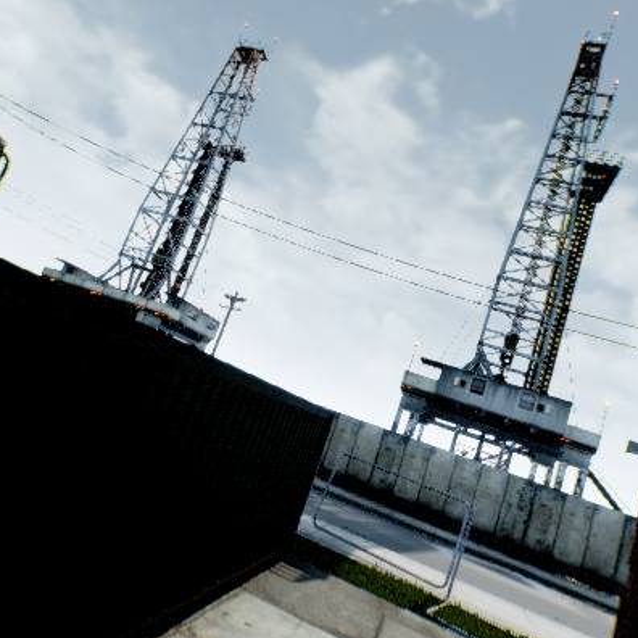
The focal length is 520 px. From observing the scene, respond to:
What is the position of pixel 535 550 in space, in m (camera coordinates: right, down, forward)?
(9.62, 10.31, 23.41)

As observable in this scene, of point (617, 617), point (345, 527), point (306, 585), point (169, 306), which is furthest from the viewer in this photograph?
point (169, 306)

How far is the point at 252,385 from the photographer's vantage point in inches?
249

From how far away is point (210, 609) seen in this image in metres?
6.83

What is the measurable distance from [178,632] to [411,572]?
774 centimetres

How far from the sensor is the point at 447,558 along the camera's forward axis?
18.2 meters

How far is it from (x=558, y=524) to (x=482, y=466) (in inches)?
153

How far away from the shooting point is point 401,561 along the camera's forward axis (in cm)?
1404

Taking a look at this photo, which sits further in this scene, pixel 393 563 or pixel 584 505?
pixel 584 505

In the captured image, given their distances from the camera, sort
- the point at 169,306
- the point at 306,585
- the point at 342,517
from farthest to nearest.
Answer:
the point at 169,306, the point at 342,517, the point at 306,585

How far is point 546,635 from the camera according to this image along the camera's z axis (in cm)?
1190

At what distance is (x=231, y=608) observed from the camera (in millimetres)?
7115

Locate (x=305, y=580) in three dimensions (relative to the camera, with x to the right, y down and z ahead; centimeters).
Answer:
(-26, 474, 944)

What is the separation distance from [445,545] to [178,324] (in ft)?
93.4

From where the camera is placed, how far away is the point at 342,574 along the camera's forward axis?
11.0 metres

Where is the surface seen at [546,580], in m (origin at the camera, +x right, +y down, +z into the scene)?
(8.83, 10.18, 20.46)

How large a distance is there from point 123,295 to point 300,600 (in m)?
37.6

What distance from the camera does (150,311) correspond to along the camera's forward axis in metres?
41.0

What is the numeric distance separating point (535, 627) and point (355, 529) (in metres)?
6.39

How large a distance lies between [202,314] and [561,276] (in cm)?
2878

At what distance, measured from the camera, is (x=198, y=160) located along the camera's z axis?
4862cm

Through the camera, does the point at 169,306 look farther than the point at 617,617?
Yes

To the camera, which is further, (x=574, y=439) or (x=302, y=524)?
(x=574, y=439)
